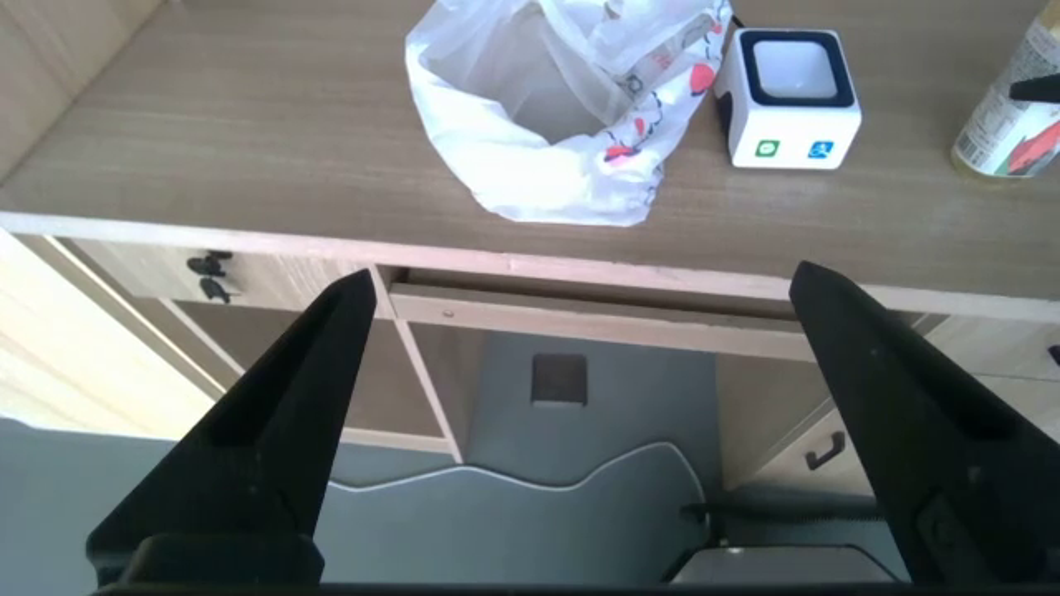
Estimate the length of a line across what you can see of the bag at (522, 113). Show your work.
Physical size ≈ 22.4 cm
Edges: (418, 113), (693, 113)
Size in pixels = 693 - 418 = 275 px
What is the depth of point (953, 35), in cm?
59.2
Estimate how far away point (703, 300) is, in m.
0.513
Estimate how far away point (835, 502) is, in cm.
96.2
